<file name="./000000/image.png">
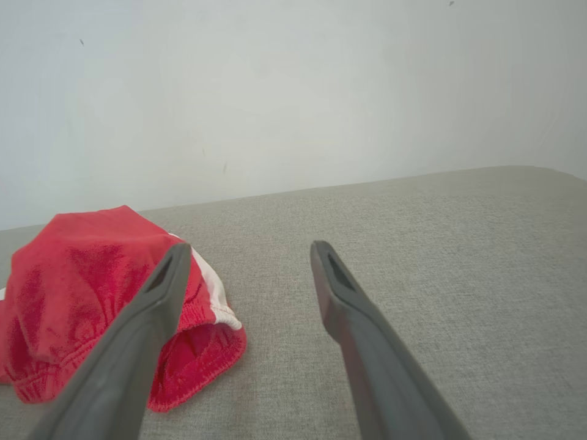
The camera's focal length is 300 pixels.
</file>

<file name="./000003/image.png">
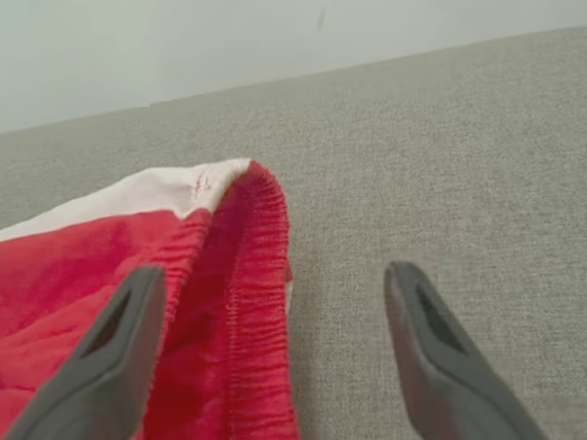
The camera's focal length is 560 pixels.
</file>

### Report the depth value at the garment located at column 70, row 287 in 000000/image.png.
~14.9 cm

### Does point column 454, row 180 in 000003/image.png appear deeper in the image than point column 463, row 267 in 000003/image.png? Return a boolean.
true

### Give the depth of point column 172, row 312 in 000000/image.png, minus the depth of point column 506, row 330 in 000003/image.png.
-8.0 cm

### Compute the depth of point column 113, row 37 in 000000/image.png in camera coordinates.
~47.3 cm

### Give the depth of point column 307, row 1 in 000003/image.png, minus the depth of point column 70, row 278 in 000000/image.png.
39.1 cm

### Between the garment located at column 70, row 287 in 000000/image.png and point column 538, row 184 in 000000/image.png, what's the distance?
~47.2 cm

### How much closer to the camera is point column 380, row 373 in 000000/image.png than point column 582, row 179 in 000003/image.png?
14.6 cm

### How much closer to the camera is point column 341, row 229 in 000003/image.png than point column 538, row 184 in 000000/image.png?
15.3 cm

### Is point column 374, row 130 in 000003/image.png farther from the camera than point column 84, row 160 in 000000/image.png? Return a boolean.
false

